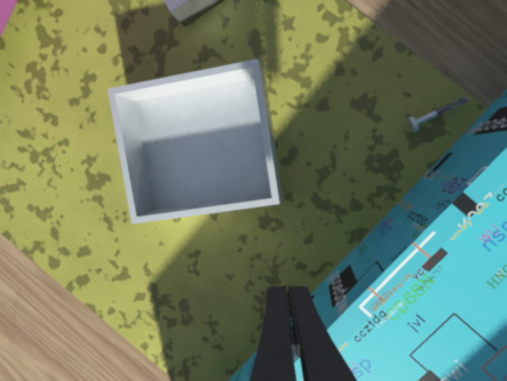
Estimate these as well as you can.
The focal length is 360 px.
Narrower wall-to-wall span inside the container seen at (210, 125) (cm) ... 5.5 cm
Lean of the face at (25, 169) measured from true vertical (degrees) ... 90°
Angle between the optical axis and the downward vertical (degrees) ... 10°
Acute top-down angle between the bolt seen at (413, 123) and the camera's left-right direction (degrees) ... 26°
